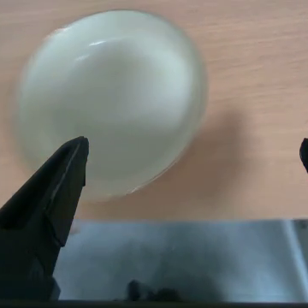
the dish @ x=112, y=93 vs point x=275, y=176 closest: Point x=275, y=176.
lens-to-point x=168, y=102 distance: 23.8cm.
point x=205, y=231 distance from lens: 19.8cm.
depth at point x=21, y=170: 24.9cm.
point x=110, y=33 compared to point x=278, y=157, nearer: Point x=278, y=157.
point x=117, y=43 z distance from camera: 26.8cm.
